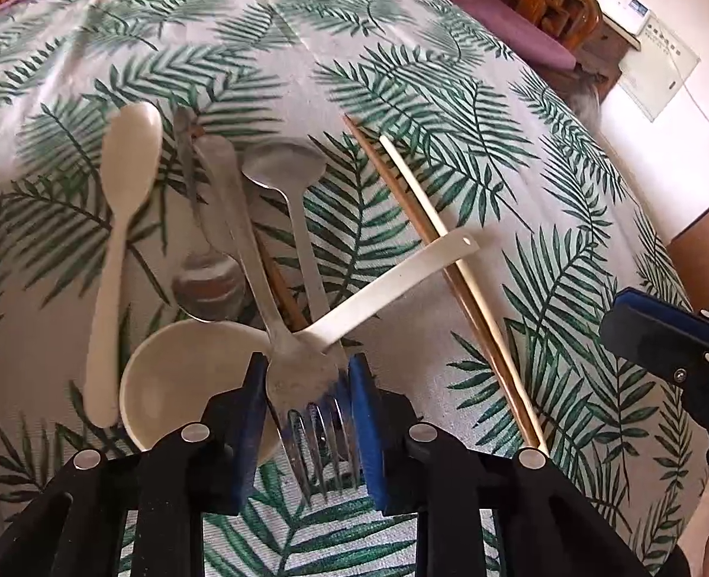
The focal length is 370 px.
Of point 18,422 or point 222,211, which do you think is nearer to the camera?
point 18,422

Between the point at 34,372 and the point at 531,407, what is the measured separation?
0.22m

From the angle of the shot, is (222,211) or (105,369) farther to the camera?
(222,211)

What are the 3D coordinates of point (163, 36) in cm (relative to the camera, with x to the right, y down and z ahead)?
(-14.9, -20.5, 21.2)

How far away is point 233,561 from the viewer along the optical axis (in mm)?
98

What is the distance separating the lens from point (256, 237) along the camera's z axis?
15.5cm

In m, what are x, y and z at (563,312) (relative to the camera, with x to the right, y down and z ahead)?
(0.122, 0.015, 0.187)

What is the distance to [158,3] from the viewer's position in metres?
0.24

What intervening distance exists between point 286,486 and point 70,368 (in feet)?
0.31

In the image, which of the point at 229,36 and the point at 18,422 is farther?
the point at 229,36

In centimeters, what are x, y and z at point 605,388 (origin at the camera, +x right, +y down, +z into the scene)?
(15.1, 6.0, 17.4)

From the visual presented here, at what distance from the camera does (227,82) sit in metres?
0.20

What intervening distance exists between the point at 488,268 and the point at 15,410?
0.23 m

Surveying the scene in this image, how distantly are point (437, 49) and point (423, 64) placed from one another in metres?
0.05

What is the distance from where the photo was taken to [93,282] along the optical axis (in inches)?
4.93

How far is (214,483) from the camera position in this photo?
65 millimetres

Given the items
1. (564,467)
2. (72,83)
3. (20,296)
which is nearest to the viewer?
(20,296)

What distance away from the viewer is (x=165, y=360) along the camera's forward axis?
104 millimetres

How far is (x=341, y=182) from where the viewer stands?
0.598ft

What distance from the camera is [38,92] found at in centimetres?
15.9

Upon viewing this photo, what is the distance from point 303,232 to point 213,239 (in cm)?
4.1

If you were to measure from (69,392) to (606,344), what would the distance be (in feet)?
0.69

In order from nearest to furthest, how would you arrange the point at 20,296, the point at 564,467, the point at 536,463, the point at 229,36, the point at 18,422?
the point at 536,463 → the point at 18,422 → the point at 20,296 → the point at 564,467 → the point at 229,36
